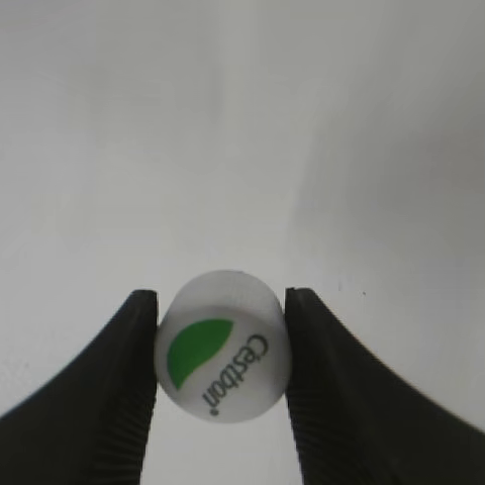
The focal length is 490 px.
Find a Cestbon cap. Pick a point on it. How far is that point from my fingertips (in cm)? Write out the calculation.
Where the fingertips would meet: at (222, 327), depth ≈ 12.1 cm
Cestbon cap: at (221, 353), depth ≈ 10.6 cm
Ahead = object depth − fingertip depth = 10.6 − 12.1 = -1.5 cm
Right of the fingertips ≈ 0.0 cm
Down from the fingertips ≈ 0.2 cm
Straight-line distance = √(ahead² + right² + down²) = √((-1.5)² + 0.0² + 0.2²) = 1.5 cm
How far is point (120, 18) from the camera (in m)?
0.15
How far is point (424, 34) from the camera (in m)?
0.14
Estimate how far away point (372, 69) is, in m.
0.15
